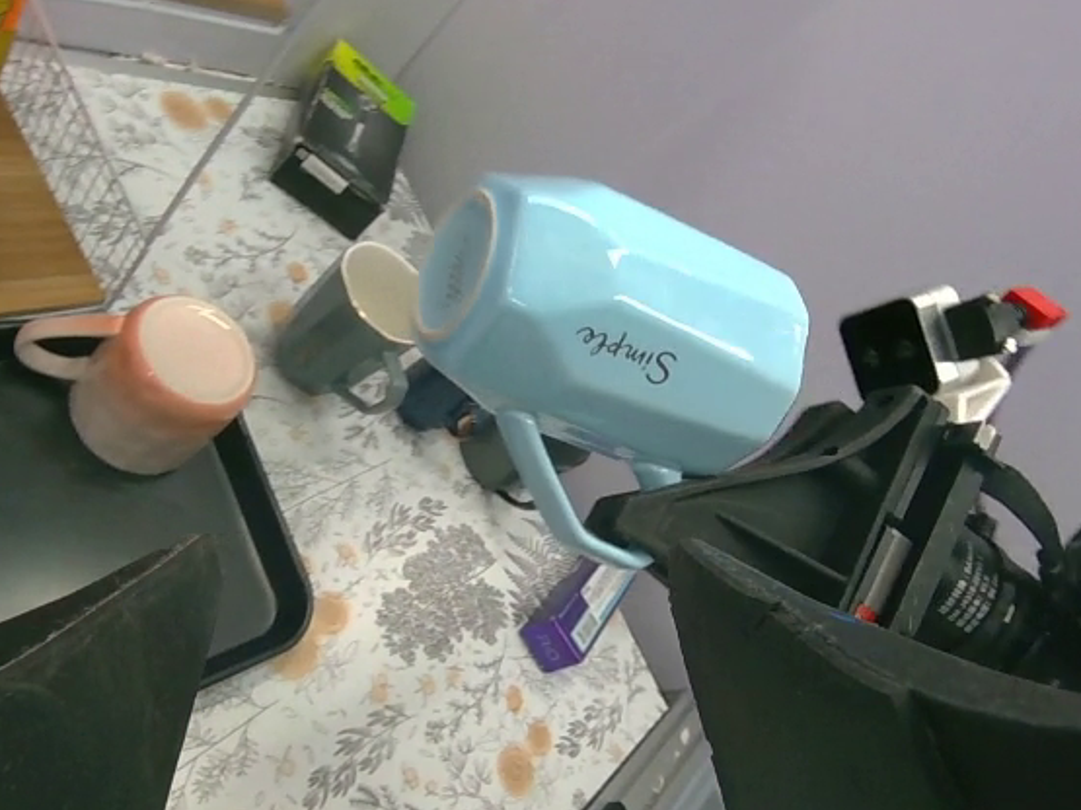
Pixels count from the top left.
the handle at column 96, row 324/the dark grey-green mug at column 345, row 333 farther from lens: dark grey-green mug
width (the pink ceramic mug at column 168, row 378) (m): 0.110
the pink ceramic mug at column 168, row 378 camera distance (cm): 42.2
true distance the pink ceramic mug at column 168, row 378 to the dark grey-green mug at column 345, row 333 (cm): 14.9
